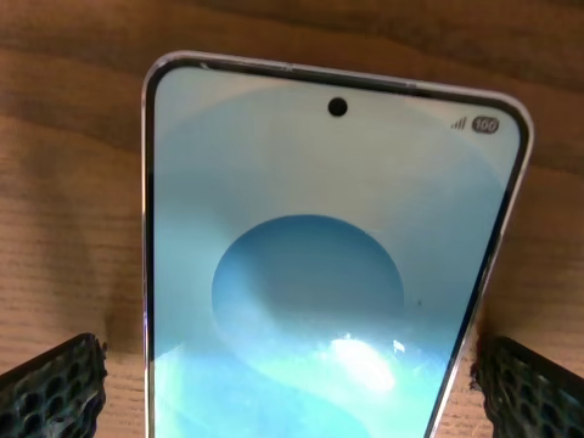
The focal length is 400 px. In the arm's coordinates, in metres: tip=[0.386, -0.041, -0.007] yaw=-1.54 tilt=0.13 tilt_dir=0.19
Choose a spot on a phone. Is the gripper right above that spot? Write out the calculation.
Phone: pixel (331, 175)
Going straight down, the gripper lands at: (286, 359)
Offset right in the picture: about 0.008 m
Offset up in the picture: about 0.046 m
Picture right, in the arm's axes = (cos(yaw), sin(yaw)) = (cos(-1.54), sin(-1.54)) = (0.031, -1.000)
Picture up, in the arm's axes = (-sin(yaw), cos(yaw)) = (1.000, 0.031)
Move = offset right * picture right + offset up * picture up = 0.008 * (0.031, -1.000) + 0.046 * (1.000, 0.031) = (0.046, -0.007) m
New position = tip + move = (0.386, -0.041) + (0.046, -0.007) = (0.432, -0.048) m
Distance to move = sqrt(0.046^2 + (-0.007)^2) = 0.047 m
Lined up (within 0.02 m)? 0.047 >= 0.02, so no
